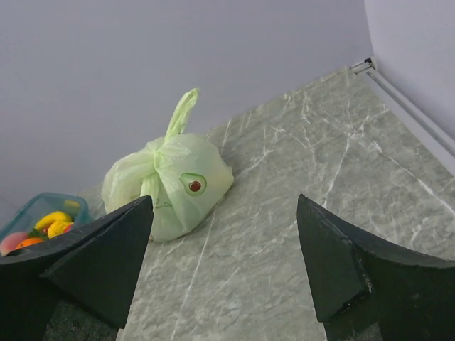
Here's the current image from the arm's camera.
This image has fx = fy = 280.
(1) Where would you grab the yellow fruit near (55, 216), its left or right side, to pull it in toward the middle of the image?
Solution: right
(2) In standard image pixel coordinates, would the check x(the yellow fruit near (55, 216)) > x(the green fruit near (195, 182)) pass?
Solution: no
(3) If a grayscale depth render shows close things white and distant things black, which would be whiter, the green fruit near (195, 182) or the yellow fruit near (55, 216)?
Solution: the green fruit
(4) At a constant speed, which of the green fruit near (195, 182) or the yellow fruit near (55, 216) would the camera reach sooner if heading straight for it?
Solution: the green fruit
